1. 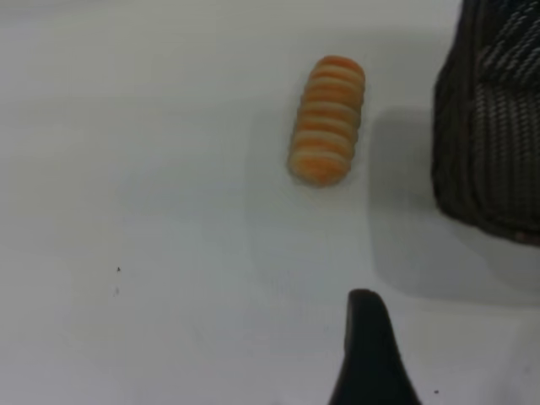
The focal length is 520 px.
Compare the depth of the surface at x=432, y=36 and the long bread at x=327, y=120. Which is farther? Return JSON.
{"estimate": "surface at x=432, y=36"}
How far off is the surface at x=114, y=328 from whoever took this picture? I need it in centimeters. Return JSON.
{"estimate_cm": 45.1}
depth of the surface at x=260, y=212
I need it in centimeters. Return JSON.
{"estimate_cm": 50.7}
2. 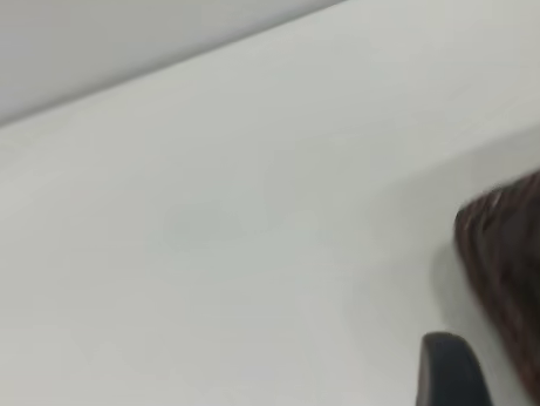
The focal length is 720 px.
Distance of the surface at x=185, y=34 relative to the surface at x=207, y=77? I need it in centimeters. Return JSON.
{"estimate_cm": 4.2}
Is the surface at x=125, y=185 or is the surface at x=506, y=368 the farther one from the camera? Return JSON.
{"estimate": "surface at x=125, y=185"}
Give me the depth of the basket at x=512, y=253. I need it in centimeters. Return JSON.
{"estimate_cm": 48.8}
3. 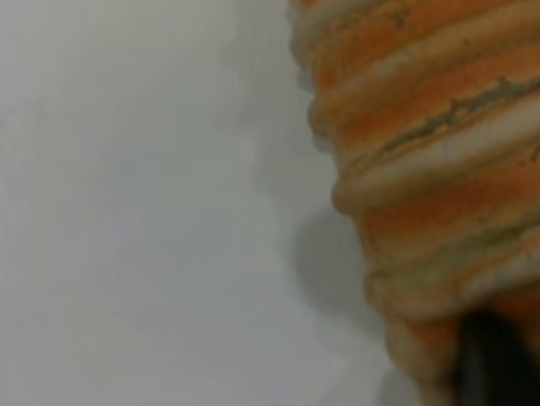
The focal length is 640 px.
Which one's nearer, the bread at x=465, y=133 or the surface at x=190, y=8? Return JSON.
{"estimate": "bread at x=465, y=133"}
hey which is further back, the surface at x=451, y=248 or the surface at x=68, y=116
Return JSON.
{"estimate": "surface at x=68, y=116"}
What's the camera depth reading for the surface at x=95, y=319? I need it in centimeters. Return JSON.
{"estimate_cm": 16.7}
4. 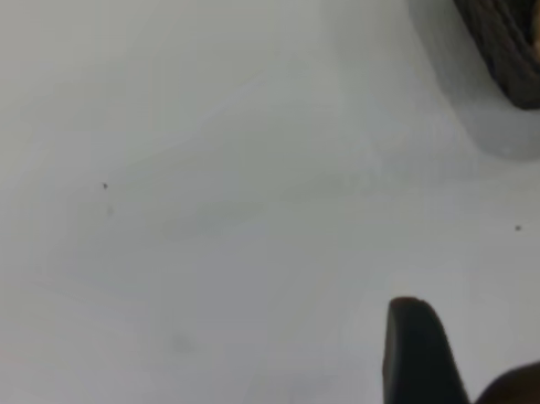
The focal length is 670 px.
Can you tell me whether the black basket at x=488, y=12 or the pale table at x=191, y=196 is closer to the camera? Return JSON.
{"estimate": "black basket"}
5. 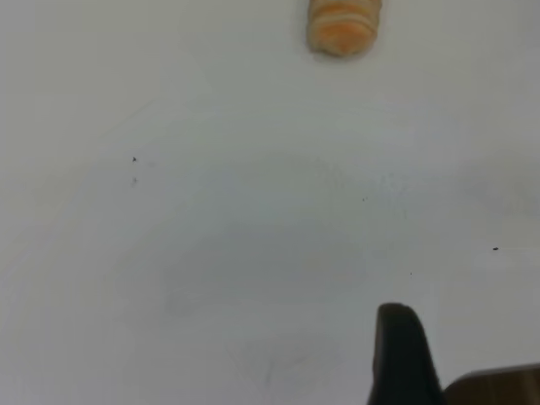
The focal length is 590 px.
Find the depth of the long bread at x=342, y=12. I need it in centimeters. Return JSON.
{"estimate_cm": 52.6}
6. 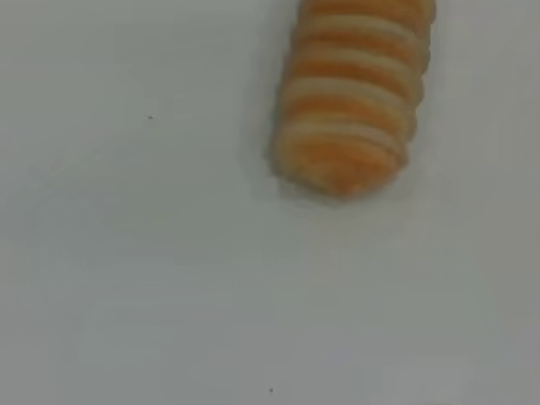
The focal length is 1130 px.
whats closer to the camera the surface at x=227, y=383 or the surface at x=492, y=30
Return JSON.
{"estimate": "surface at x=227, y=383"}
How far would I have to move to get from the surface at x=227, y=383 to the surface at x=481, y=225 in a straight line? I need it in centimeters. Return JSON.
{"estimate_cm": 14.2}
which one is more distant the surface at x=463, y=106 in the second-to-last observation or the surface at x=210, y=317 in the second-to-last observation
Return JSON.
{"estimate": "surface at x=463, y=106 in the second-to-last observation"}
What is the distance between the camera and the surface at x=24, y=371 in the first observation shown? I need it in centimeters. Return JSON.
{"estimate_cm": 43.0}
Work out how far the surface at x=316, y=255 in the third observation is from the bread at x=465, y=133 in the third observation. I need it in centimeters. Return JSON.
{"estimate_cm": 5.7}
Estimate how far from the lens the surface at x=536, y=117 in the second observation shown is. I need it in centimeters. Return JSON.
{"estimate_cm": 55.7}
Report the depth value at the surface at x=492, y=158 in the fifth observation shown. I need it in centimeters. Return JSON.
{"estimate_cm": 49.7}
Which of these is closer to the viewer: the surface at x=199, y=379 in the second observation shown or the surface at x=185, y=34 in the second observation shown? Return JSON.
{"estimate": "surface at x=199, y=379 in the second observation shown"}
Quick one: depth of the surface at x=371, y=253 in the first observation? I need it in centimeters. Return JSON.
{"estimate_cm": 50.0}
